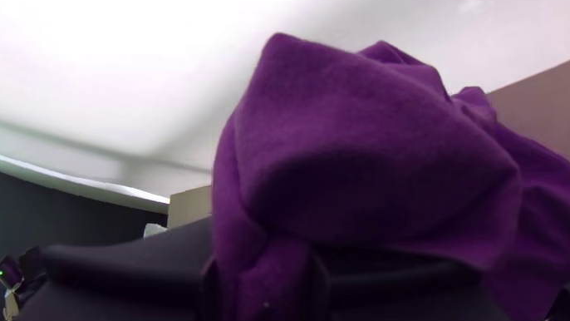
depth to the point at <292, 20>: 293 millimetres
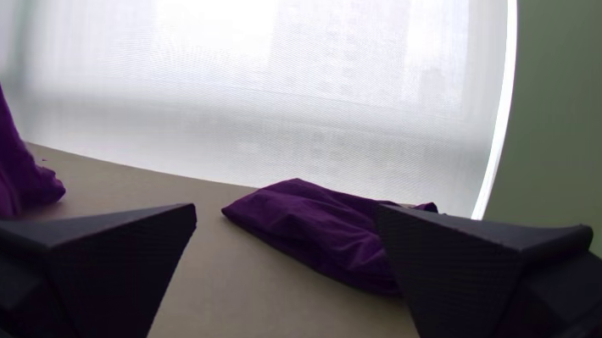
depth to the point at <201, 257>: 323 millimetres
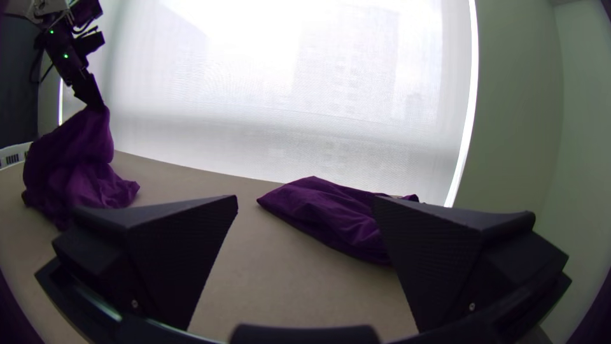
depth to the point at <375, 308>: 193 millimetres
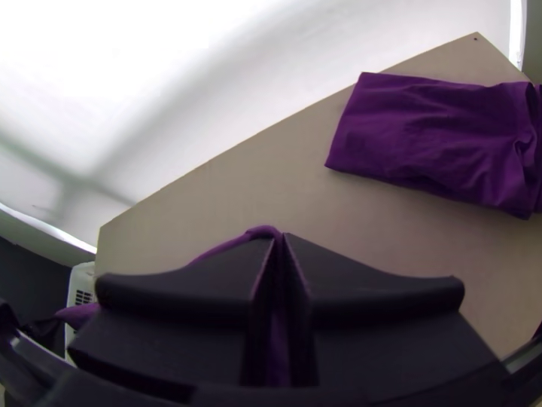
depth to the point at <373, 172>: 307 millimetres
